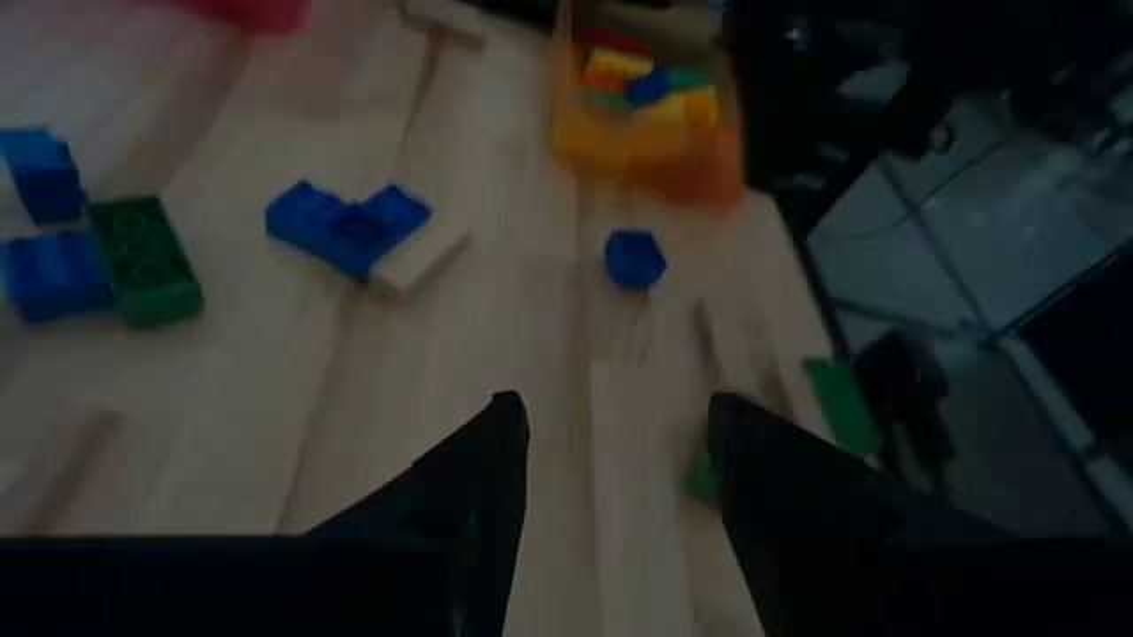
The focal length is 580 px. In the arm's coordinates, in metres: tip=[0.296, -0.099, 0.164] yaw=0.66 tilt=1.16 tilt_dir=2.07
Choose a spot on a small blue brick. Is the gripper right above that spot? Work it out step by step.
Small blue brick: at (634, 262)
Spot straight below the gripper: below the picture
Gap right in the picture ≈ 0.081 m
Gap up in the picture ≈ 0.233 m
Picture right, in the arm's axes = (cos(yaw), sin(yaw)) = (cos(0.66), sin(0.66)) = (0.790, 0.613)
Picture up, in the arm's axes = (-sin(yaw), cos(yaw)) = (-0.613, 0.790)
Move = gap right · picture right + gap up · picture up = 0.081 · (0.790, 0.613) + 0.233 · (-0.613, 0.790) = (-0.079, 0.234) m
Target = tip + move = (0.296, -0.099) + (-0.079, 0.234) = (0.217, 0.135) m
Length of the move = √((-0.079)² + 0.234²) = 0.247 m
Lined up (within 0.02 m)? 0.247 ≥ 0.02, so no
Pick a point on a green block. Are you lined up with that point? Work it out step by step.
Green block: at (160, 298)
Spot straight below the gripper: below the picture
Gap right in the picture ≈ -0.154 m
Gap up in the picture ≈ 0.123 m
Picture right, in the arm's axes = (cos(yaw), sin(yaw)) = (cos(0.66), sin(0.66)) = (0.790, 0.613)
Picture up, in the arm's axes = (-sin(yaw), cos(yaw)) = (-0.613, 0.790)
Move = gap right · picture right + gap up · picture up = -0.154 · (0.790, 0.613) + 0.123 · (-0.613, 0.790) = (-0.197, 0.003) m
Target = tip + move = (0.296, -0.099) + (-0.197, 0.003) = (0.099, -0.096) m
Length of the move = √((-0.197)² + 0.003²) = 0.197 m
Lined up (within 0.02 m)? 0.197 ≥ 0.02, so no
